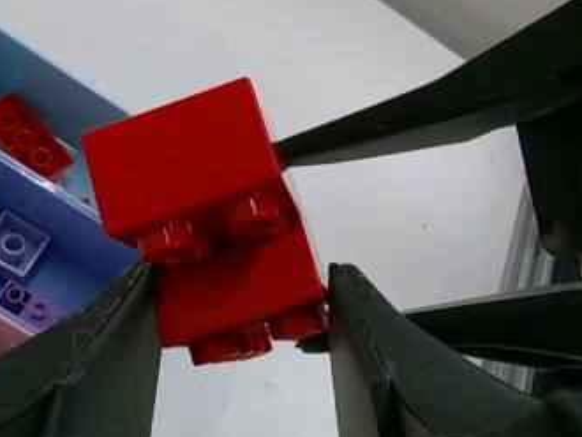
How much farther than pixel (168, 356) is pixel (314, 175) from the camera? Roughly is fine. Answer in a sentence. Along the viewing axis, pixel (314, 175) lies beyond pixel (168, 356) by 47 centimetres.
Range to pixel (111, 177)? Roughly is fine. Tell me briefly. The range from the camera to pixel (111, 177) is 12 centimetres.
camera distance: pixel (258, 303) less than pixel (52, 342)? no
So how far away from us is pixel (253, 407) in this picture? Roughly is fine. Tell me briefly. The distance between the lens and pixel (253, 407) is 43 centimetres.
